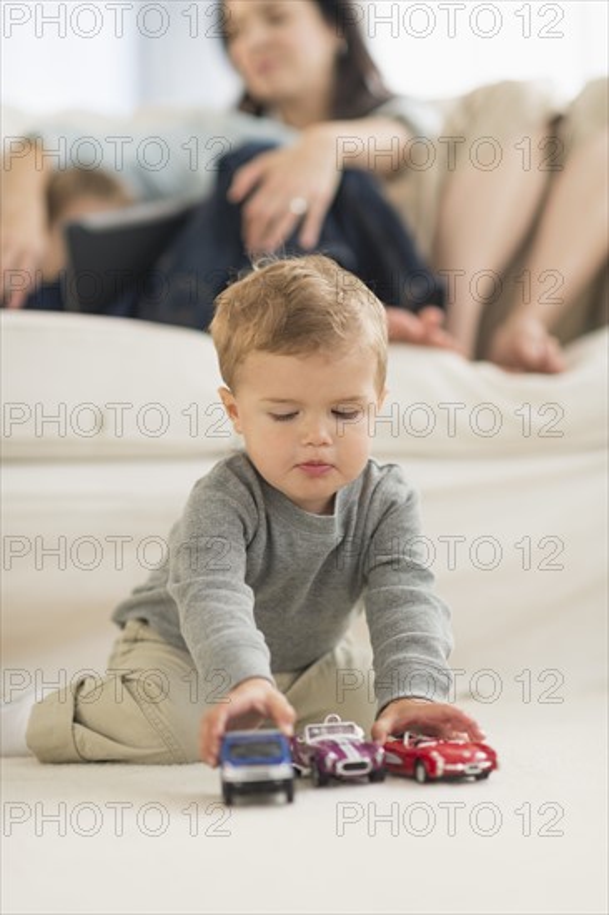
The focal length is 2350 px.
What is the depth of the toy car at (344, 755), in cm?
174.5
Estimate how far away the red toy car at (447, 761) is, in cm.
174.5
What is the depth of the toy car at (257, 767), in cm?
167.4
